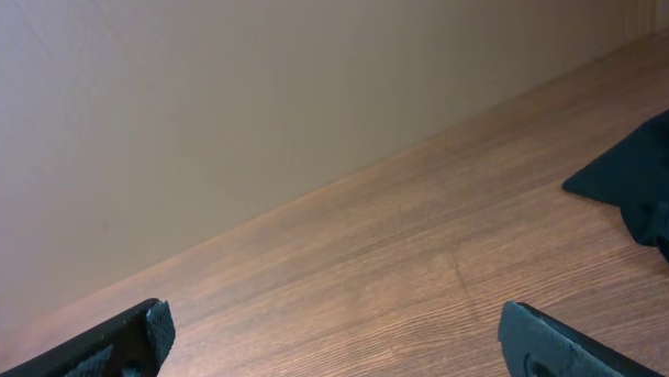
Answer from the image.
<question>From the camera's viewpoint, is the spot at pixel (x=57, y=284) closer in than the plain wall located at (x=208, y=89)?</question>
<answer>No</answer>
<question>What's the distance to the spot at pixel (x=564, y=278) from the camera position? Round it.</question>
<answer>28 cm</answer>
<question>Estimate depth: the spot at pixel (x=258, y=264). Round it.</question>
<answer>51 cm</answer>
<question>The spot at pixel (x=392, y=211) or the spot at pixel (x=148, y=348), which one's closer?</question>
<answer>The spot at pixel (x=148, y=348)</answer>
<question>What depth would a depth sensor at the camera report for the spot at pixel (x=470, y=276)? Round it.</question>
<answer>32 cm</answer>
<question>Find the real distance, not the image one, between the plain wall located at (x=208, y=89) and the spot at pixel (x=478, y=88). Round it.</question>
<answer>42 cm</answer>
